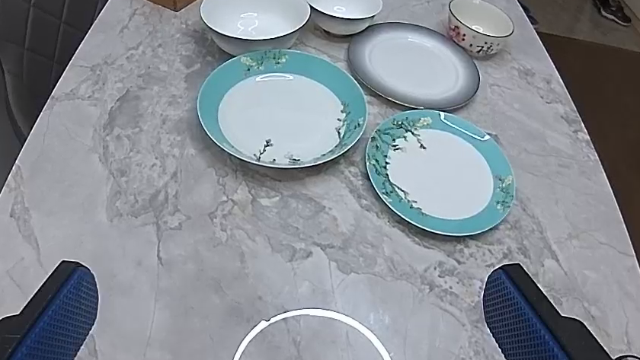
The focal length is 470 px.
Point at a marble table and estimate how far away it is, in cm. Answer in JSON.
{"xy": [183, 256], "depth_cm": 51.1}
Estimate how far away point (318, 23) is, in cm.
79.4
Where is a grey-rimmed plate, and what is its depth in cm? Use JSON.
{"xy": [413, 65], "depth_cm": 78.0}
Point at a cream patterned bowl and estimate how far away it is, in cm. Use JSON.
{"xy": [480, 25], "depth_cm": 80.4}
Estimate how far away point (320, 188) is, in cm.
59.1
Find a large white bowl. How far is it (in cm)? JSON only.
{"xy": [255, 17], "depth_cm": 79.1}
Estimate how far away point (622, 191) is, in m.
1.70
